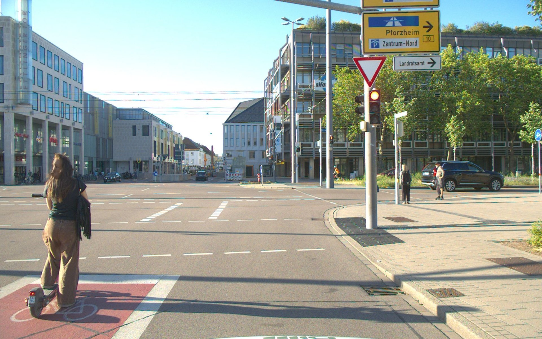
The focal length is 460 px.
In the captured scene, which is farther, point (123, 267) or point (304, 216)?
point (304, 216)

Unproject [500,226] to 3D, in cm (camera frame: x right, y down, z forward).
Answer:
(527, 134, 1066)

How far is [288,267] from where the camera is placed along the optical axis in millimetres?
7187

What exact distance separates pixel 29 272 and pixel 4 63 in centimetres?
6405

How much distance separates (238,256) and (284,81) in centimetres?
6716

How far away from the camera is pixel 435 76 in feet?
193

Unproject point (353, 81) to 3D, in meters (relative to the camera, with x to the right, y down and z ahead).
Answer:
(9.64, -9.92, 55.97)

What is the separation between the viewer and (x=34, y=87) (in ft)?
218

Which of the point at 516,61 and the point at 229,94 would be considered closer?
the point at 229,94

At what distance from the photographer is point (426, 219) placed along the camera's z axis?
42.1 feet

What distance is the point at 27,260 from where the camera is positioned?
7449mm

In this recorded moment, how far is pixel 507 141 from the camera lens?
6959 cm

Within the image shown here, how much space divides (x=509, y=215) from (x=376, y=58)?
20.2 feet

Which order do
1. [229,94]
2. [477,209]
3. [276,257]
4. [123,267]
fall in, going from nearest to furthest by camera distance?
[123,267] < [276,257] < [477,209] < [229,94]

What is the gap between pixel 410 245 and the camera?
865cm

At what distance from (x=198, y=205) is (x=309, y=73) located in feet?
170

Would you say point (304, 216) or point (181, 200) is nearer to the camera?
point (304, 216)

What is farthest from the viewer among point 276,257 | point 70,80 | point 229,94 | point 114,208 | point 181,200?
point 70,80

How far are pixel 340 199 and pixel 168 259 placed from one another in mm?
14502

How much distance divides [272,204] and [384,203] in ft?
15.2

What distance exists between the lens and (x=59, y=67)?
75.5m

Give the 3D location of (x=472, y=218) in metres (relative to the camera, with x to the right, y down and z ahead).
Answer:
(5.54, 1.38, 12.81)

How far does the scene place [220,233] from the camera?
34.4 feet
